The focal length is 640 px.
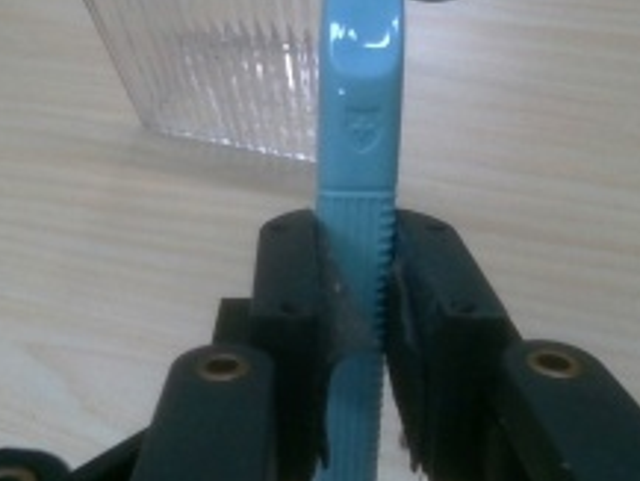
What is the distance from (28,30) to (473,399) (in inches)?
13.87

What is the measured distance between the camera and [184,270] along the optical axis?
0.25 meters

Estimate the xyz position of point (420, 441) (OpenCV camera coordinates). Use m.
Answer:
(0.012, 0.025, 0.081)

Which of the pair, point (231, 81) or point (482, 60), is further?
point (482, 60)

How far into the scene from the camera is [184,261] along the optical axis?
0.834 ft

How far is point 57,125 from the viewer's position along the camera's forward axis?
0.30 metres

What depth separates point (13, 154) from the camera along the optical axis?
29.3cm

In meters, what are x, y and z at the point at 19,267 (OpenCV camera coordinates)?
(-0.123, 0.011, 0.257)

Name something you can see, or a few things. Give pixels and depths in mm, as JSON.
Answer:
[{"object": "holder", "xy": [202, 16], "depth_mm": 221}, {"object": "toothbrush", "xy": [361, 90], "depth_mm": 87}]

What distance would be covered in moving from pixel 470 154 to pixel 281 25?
0.11 metres

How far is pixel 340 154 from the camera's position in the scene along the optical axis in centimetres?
9.1

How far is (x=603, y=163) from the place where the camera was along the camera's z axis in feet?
0.89

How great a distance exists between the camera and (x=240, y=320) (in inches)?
3.25

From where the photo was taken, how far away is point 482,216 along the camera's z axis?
10.21 inches

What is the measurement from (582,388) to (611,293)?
0.616ft

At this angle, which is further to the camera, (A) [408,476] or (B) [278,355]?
(A) [408,476]

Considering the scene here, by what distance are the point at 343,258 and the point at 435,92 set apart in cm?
22.3

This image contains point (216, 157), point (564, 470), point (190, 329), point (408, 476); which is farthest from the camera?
point (216, 157)
